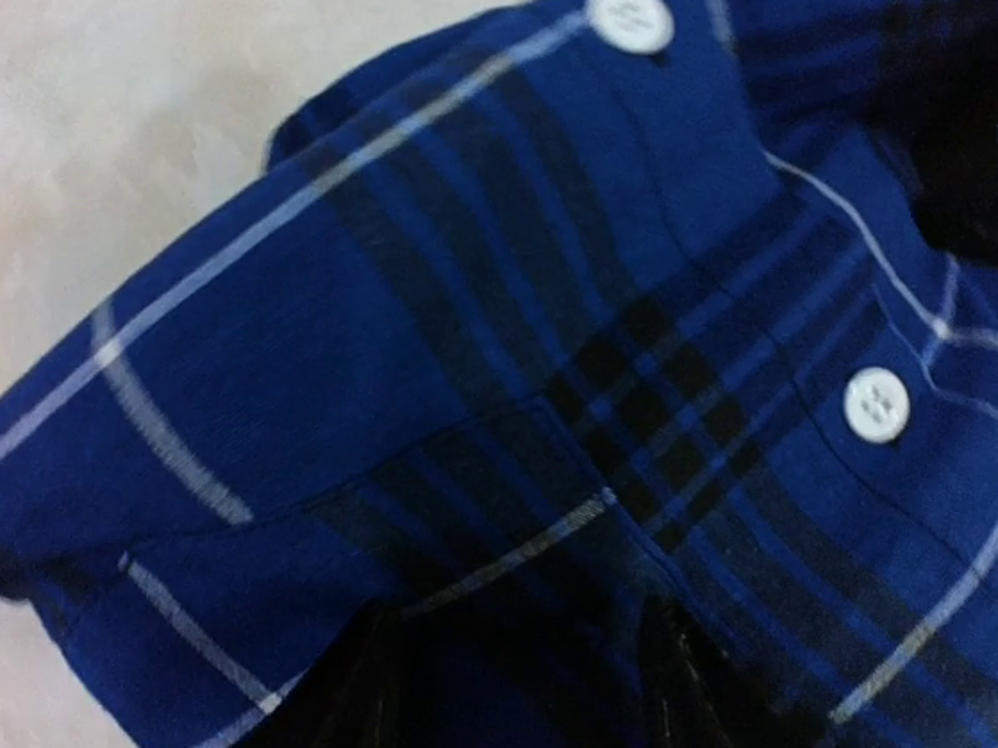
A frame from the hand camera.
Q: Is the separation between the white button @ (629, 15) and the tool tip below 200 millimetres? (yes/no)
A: Yes.
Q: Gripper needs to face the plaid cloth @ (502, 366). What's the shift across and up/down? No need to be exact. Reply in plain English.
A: In the plane normal to the approach direction, the tool must move to align with the plaid cloth @ (502, 366) by 3 millimetres left and 43 millimetres up.
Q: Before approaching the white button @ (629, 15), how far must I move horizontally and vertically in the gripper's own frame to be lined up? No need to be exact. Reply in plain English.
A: To center the white button @ (629, 15) on the tool axis, the gripper moves 17 millimetres right and 93 millimetres up.
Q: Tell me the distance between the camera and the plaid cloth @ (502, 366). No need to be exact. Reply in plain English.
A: Along the camera's viewing axis, the plaid cloth @ (502, 366) is 87 millimetres out.
